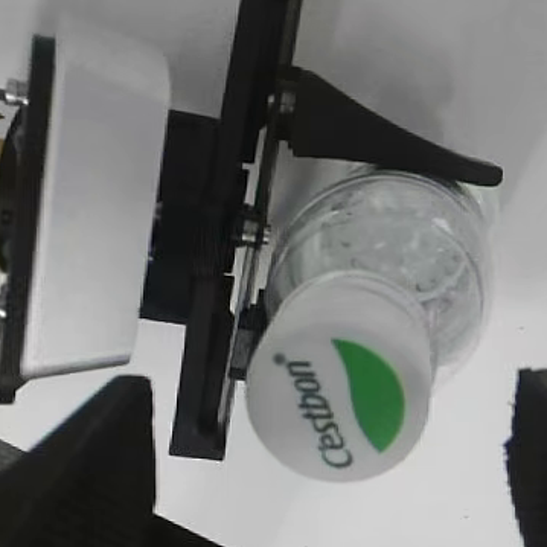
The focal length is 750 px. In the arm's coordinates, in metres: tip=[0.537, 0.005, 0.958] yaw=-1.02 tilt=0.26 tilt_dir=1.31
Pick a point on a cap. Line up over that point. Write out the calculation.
Cap: at (342, 393)
Spot straight below the gripper: (340, 412)
Gap right in the image ≈ 0.001 m
Gap up in the image ≈ 0.003 m
Image right, in the arm's axes = (cos(yaw), sin(yaw)) = (cos(-1.02), sin(-1.02)) = (0.523, -0.852)
Image up, in the arm's axes = (-sin(yaw), cos(yaw)) = (0.852, 0.523)
Move = gap right × image right + gap up × image up = 0.001 × (0.523, -0.852) + 0.003 × (0.852, 0.523) = (0.003, 0.001) m
New position = tip + move = (0.537, 0.005) + (0.003, 0.001) = (0.540, 0.006) m
Distance to move = √(0.003² + 0.001²) = 0.003 m
Lined up before moving (within 0.02 m)? 0.003 < 0.02, so yes
